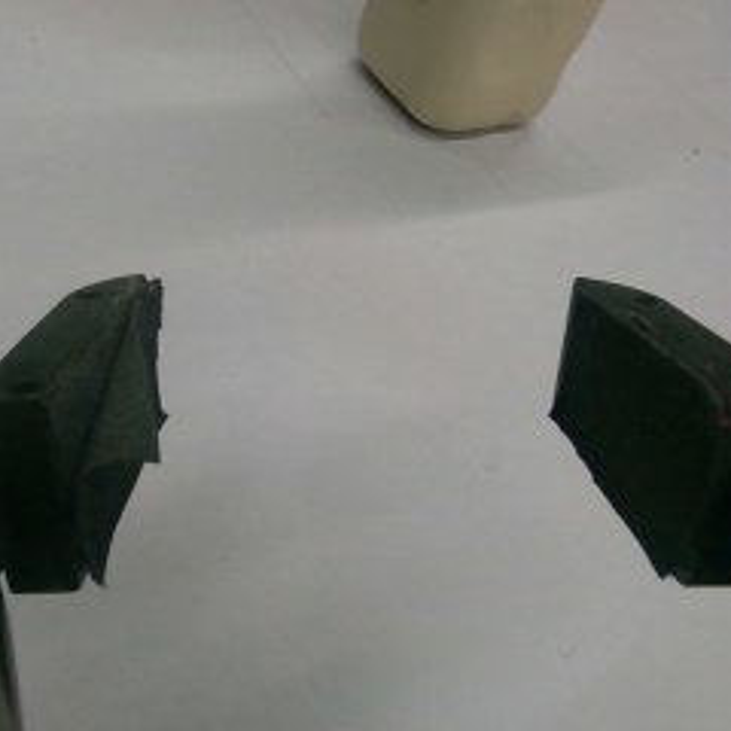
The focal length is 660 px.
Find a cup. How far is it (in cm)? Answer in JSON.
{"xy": [473, 56], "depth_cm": 27.2}
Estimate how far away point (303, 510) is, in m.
0.178
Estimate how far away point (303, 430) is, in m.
0.193
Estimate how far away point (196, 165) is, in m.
0.256
